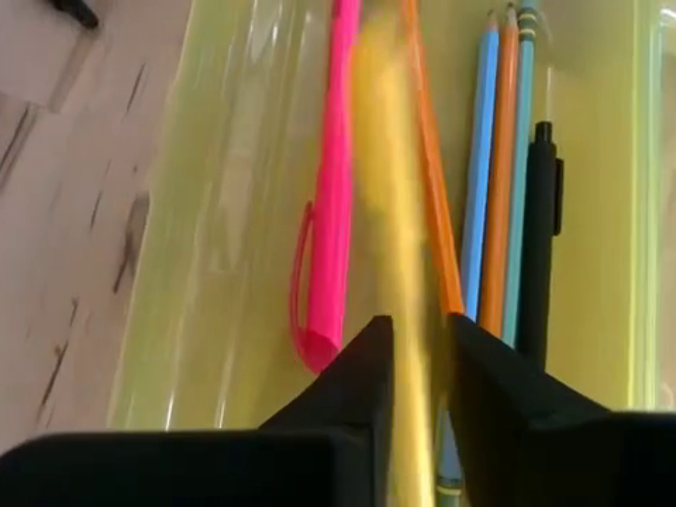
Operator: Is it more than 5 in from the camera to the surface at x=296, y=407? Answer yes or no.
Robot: no
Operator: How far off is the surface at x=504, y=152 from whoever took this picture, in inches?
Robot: 6.3 in
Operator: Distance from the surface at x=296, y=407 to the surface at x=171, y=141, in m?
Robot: 0.114 m
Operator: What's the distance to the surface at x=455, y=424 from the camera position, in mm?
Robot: 88 mm
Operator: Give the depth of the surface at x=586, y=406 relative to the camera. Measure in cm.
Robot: 5.9 cm
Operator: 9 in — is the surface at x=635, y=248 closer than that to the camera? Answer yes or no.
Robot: yes
